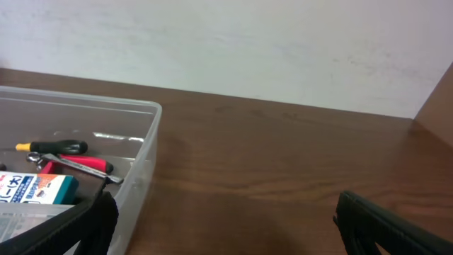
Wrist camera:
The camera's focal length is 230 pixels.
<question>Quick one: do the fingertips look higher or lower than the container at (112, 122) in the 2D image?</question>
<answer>The fingertips are lower in the 2D image.</answer>
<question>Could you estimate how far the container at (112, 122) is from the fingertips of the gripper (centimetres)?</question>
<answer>28.6 centimetres in a straight line.</answer>
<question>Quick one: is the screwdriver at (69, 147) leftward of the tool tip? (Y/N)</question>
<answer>Y</answer>
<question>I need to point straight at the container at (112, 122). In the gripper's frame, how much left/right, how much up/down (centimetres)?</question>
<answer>To line the gripper up with the container at (112, 122) in its own frame, it should move 16.2 centimetres to the left and 6.0 centimetres down.</answer>
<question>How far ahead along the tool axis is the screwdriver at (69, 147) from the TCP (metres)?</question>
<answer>0.208 metres more.</answer>
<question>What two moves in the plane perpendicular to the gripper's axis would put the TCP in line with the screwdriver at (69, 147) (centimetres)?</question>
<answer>It's 22.1 centimetres to the left and 9.0 centimetres down.</answer>
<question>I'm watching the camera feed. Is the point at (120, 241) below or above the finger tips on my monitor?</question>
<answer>The point at (120, 241) appears below the finger tips in the photo.</answer>
